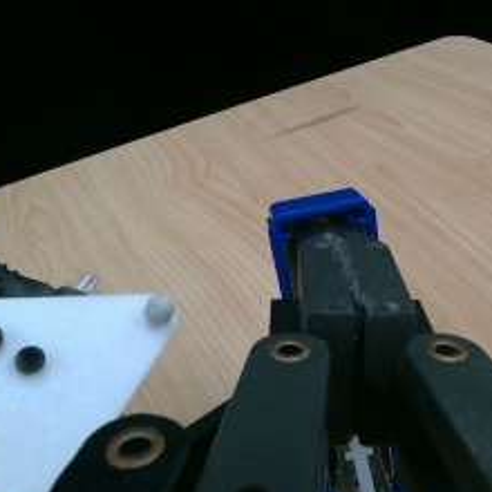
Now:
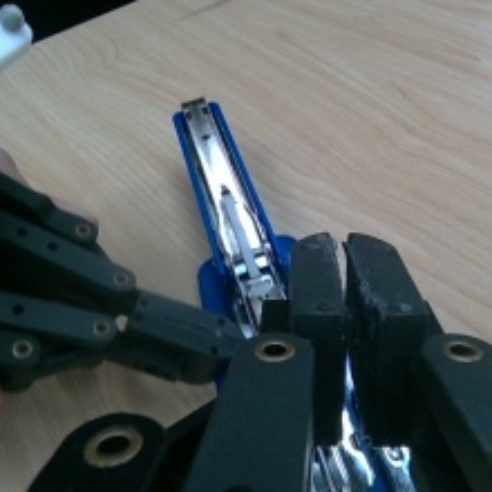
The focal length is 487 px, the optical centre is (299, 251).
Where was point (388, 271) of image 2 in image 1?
on the gripper
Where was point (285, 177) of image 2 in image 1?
hidden
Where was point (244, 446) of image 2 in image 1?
on the gripper
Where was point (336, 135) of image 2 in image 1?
[449, 313]
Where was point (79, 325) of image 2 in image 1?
out of view
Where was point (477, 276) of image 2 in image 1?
out of view
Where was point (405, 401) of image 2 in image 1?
on the gripper
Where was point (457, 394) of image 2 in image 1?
on the gripper
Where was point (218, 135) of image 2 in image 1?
hidden
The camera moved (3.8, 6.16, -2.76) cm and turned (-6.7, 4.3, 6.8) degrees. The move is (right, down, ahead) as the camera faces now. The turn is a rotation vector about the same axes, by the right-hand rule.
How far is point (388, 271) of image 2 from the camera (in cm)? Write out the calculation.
Match in image 1: it moves with the camera, so can't triangulate
Depth ≈ 8.8 cm
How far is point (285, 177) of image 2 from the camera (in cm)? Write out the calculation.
Match in image 1: hidden, so can't triangulate
Depth ≈ 26.4 cm
